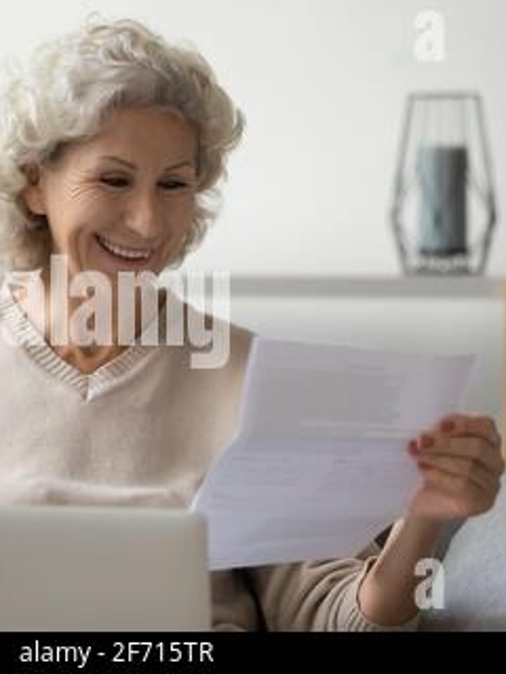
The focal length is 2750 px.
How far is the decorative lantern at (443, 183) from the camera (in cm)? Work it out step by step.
Edges: (443, 91), (443, 274)
Physical size ≈ 24.2 cm
Size in pixels = 274 − 91 = 183 px
Distance = focal length × physical size / size in pixels = 2750 × 24.2 / 183 = 363.7 cm
